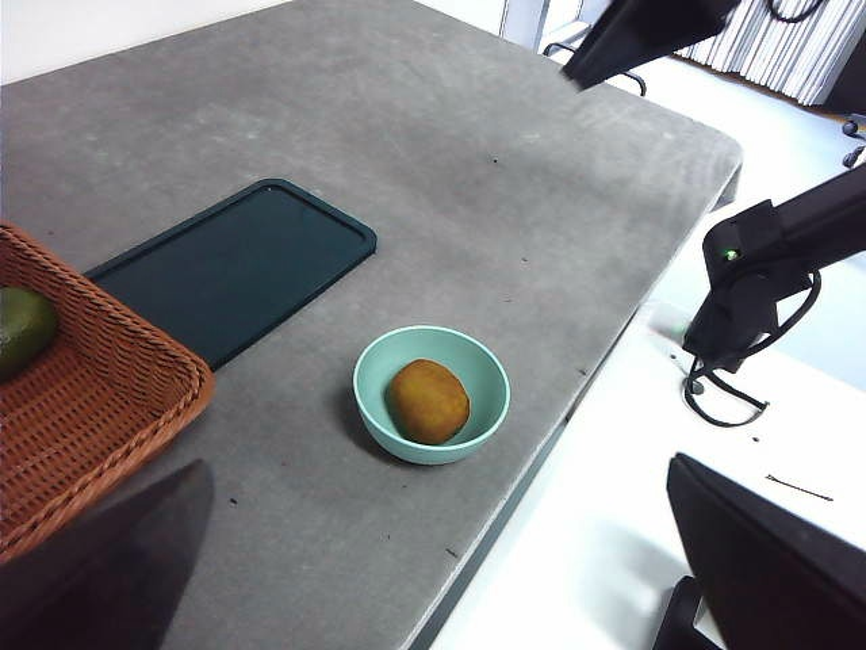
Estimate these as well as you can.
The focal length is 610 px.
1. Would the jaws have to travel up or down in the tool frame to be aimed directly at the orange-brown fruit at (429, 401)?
down
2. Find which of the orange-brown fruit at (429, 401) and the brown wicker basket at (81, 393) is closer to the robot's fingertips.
the orange-brown fruit
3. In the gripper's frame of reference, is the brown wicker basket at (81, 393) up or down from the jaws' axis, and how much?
down: 5.5 inches
